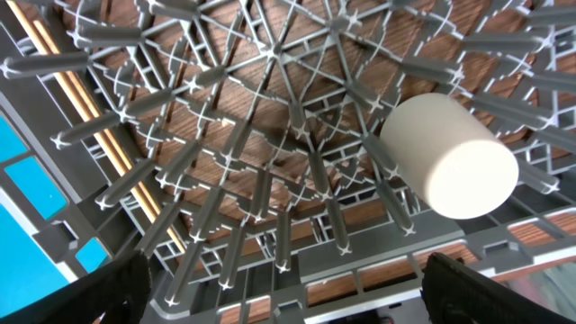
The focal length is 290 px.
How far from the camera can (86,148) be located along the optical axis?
0.936ft

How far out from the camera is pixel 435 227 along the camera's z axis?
28.7 centimetres

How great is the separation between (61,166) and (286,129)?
20.2 cm

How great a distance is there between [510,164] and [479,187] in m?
0.022

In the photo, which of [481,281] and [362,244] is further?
[362,244]

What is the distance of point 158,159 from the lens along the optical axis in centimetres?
30.2

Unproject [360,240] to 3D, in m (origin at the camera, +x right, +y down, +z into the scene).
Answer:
(0.079, 0.084, 0.307)

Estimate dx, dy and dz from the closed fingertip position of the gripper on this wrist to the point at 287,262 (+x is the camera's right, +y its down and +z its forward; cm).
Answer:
(0.2, 5.0, 15.0)

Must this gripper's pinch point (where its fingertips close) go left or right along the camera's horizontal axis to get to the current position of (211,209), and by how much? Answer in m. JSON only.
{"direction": "left", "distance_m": 0.067}

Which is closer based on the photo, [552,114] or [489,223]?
[552,114]

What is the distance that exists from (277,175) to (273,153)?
2.6 centimetres

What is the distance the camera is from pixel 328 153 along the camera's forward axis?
286 millimetres

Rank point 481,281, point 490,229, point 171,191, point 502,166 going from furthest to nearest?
point 171,191
point 490,229
point 502,166
point 481,281

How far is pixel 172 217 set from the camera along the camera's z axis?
11.57 inches

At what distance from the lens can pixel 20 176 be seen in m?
0.309

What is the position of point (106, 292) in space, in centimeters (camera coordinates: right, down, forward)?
(-4.5, 3.3, 7.3)

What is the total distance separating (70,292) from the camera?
65 mm

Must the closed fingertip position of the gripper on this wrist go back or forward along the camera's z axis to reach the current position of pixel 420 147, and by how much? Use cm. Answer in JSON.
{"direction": "forward", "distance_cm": 10.6}

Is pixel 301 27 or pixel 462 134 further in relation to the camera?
pixel 301 27

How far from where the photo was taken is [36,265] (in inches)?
14.00

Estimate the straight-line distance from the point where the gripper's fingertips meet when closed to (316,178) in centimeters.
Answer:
15.7

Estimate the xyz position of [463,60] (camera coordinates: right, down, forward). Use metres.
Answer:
(0.162, -0.091, 0.263)

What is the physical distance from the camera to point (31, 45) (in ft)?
0.806

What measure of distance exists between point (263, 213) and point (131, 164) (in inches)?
5.65

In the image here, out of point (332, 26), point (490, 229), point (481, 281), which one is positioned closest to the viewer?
point (481, 281)

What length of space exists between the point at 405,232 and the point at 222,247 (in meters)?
0.204

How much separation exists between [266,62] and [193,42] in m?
0.065
